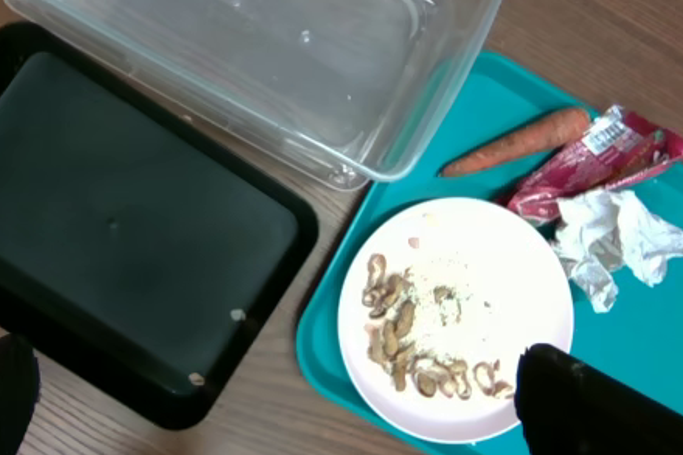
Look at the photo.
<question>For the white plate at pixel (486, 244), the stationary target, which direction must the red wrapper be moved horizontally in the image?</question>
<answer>left</answer>
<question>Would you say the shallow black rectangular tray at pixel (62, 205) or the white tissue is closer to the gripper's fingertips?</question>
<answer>shallow black rectangular tray</answer>
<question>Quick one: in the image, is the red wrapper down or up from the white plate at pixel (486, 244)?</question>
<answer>up</answer>
